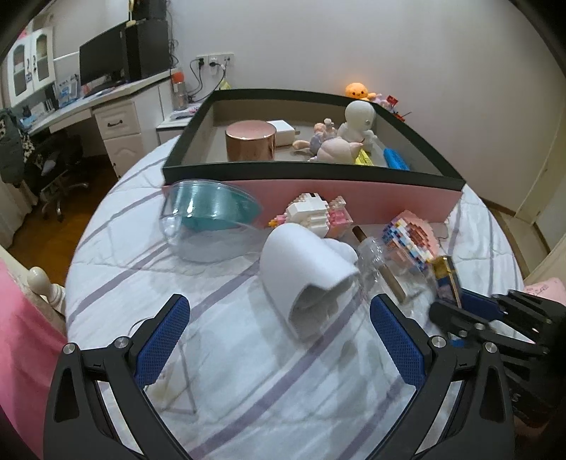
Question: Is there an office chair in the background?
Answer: Yes

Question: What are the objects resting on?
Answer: A white table with grey stripes

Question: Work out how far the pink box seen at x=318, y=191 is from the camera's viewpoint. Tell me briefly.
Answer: Looks like 15.3 cm.

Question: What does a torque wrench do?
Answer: A torque wrench tightens a fastener to a chosen torque.

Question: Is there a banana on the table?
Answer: No, there is no banana on the table.

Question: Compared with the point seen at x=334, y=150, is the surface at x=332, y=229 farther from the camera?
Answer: no

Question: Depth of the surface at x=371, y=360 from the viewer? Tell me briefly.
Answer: Looks like 10.8 cm.

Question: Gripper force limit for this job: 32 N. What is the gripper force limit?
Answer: The gripper force limit is 32 N.

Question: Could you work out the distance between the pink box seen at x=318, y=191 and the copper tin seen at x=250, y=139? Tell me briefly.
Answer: roughly 6.9 cm

